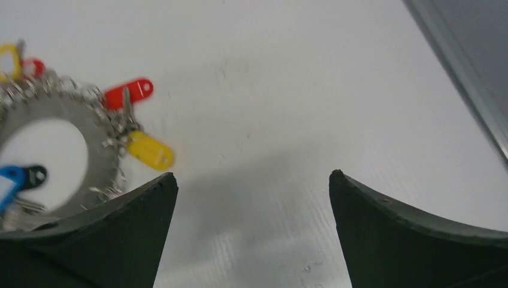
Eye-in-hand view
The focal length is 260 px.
the yellow tag at (147, 149) measured length (centimetres): 4.0
the yellow tag at (147, 149) measured width (centimetres): 2.1
the red tag at (32, 65) span across (centimetres): 2.1
straight-line distance the red tag at (32, 65) to the yellow tag at (147, 149) (centimetres): 15.4
farthest of the red tag at (32, 65) and the yellow tag at (147, 149): red tag
